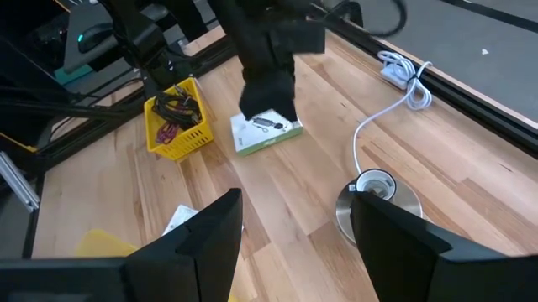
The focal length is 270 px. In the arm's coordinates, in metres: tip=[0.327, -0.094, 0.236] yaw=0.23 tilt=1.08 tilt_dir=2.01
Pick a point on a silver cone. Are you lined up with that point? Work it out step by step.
Silver cone: at (406, 198)
Going straight down, the gripper lands: below the picture
Offset right in the picture: about 0.069 m
Offset up in the picture: about 0.108 m
Picture right, in the arm's axes = (cos(yaw), sin(yaw)) = (cos(0.23), sin(0.23)) = (0.974, 0.228)
Picture up, in the arm's axes = (-sin(yaw), cos(yaw)) = (-0.228, 0.974)
Move = offset right * picture right + offset up * picture up = 0.069 * (0.974, 0.228) + 0.108 * (-0.228, 0.974) = (0.043, 0.121) m
New position = tip + move = (0.327, -0.094) + (0.043, 0.121) = (0.370, 0.027) m
Distance to move = sqrt(0.043^2 + 0.121^2) = 0.128 m
Lined up (within 0.02 m)? 0.128 >= 0.02, so no
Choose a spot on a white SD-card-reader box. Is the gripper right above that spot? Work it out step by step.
White SD-card-reader box: at (267, 132)
Going straight down, the gripper lands: below the picture
Offset right in the picture: about -0.106 m
Offset up in the picture: about 0.261 m
Picture right, in the arm's axes = (cos(yaw), sin(yaw)) = (cos(0.23), sin(0.23)) = (0.974, 0.228)
Picture up, in the arm's axes = (-sin(yaw), cos(yaw)) = (-0.228, 0.974)
Move = offset right * picture right + offset up * picture up = -0.106 * (0.974, 0.228) + 0.261 * (-0.228, 0.974) = (-0.163, 0.230) m
New position = tip + move = (0.327, -0.094) + (-0.163, 0.230) = (0.164, 0.136) m
Distance to move = sqrt((-0.163)^2 + 0.230^2) = 0.282 m
Lined up (within 0.02 m)? 0.282 >= 0.02, so no
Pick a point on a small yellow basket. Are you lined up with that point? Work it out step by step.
Small yellow basket: at (172, 143)
Going straight down, the gripper lands: below the picture
Offset right in the picture: about -0.270 m
Offset up in the picture: about 0.256 m
Picture right, in the arm's axes = (cos(yaw), sin(yaw)) = (cos(0.23), sin(0.23)) = (0.974, 0.228)
Picture up, in the arm's axes = (-sin(yaw), cos(yaw)) = (-0.228, 0.974)
Move = offset right * picture right + offset up * picture up = -0.270 * (0.974, 0.228) + 0.256 * (-0.228, 0.974) = (-0.321, 0.188) m
New position = tip + move = (0.327, -0.094) + (-0.321, 0.188) = (0.006, 0.094) m
Distance to move = sqrt((-0.321)^2 + 0.188^2) = 0.372 m
Lined up (within 0.02 m)? 0.372 >= 0.02, so no
